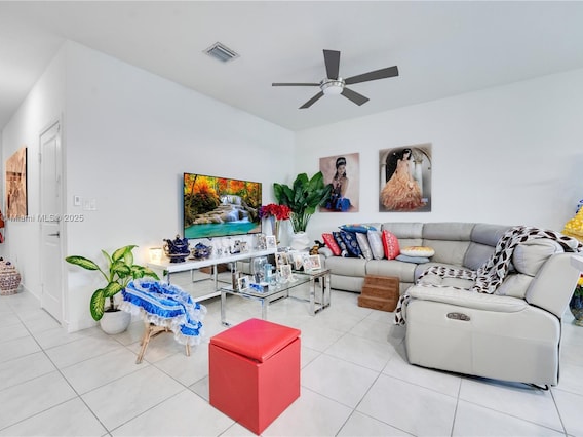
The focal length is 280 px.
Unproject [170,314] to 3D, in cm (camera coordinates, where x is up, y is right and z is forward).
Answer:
(-70, -88, 198)

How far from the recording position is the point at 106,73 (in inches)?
110

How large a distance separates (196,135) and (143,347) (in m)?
2.71

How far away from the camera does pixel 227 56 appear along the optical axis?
2.92m

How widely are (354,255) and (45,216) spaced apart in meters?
3.95

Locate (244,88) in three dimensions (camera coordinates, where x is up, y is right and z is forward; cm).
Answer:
(175, -64, 369)

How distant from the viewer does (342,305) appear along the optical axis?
342 cm

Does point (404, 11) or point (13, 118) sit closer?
point (404, 11)

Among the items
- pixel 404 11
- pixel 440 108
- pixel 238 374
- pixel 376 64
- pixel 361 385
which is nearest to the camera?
pixel 238 374

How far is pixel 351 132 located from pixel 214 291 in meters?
3.59

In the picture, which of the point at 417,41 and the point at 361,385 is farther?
the point at 417,41

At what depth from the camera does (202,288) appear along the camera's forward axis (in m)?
3.27

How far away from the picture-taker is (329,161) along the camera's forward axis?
17.3 feet

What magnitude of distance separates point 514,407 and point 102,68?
4318 millimetres

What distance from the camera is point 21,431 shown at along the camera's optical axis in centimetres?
138

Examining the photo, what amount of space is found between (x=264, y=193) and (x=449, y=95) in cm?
320

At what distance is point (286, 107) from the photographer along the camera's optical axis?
4402 millimetres

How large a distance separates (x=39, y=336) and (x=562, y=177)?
594 cm

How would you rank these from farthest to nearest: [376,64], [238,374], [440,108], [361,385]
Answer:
[440,108] → [376,64] → [361,385] → [238,374]

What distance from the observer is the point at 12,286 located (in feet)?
12.5

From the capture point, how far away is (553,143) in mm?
3545

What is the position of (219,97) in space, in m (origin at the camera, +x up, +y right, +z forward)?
(1.75, -1.06, 3.96)

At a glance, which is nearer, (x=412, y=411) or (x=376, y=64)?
(x=412, y=411)
